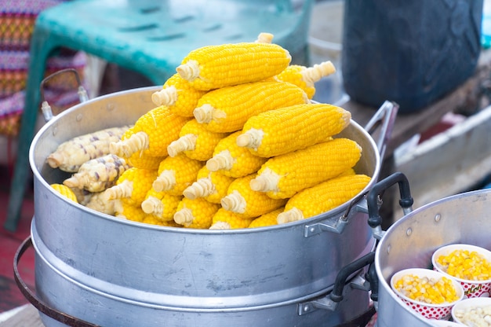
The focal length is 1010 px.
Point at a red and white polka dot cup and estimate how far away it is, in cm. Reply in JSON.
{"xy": [424, 306], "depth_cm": 133.1}
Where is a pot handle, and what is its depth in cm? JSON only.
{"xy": [341, 284], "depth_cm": 138.6}
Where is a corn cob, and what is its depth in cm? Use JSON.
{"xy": [292, 128], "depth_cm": 144.1}
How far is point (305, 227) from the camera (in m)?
1.360
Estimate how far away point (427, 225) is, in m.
1.417
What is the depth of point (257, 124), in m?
1.424
